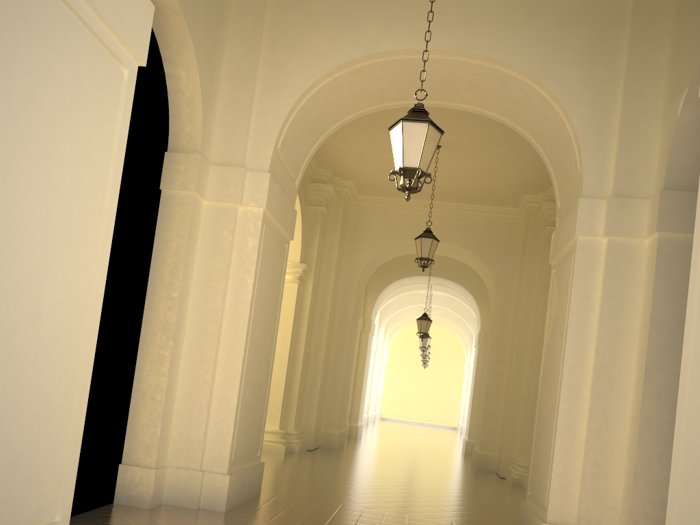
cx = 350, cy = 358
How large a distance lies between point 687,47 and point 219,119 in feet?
16.6

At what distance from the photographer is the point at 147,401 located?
22.0 feet

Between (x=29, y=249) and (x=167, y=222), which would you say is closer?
(x=29, y=249)

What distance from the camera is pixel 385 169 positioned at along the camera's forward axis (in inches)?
532

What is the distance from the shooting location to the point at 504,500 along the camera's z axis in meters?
10.5

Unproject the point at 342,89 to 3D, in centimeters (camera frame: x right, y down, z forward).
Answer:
(-10, -341, 762)

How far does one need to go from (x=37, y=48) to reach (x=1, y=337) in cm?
150

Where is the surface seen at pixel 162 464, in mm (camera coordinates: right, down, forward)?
(-2138, 1213, 6821)

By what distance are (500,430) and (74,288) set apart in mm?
12626

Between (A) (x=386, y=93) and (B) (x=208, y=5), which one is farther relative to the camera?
(A) (x=386, y=93)

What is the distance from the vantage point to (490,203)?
48.7ft

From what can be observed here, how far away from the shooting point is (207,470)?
697 centimetres

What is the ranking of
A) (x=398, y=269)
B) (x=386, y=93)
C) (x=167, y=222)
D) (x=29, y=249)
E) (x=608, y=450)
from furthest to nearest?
(x=398, y=269), (x=386, y=93), (x=167, y=222), (x=608, y=450), (x=29, y=249)

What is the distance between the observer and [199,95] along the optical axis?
6.68 metres

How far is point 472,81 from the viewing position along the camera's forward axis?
24.6ft

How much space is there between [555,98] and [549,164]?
4.27ft

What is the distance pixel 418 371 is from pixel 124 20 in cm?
3859

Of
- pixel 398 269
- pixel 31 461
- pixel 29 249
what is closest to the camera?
pixel 29 249

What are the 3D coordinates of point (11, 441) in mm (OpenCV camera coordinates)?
(-1828, 454, 3238)

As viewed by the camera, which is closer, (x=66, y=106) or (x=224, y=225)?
(x=66, y=106)

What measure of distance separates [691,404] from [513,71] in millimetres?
5194

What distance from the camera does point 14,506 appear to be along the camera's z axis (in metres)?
3.32

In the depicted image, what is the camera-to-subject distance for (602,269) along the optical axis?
6.55 metres
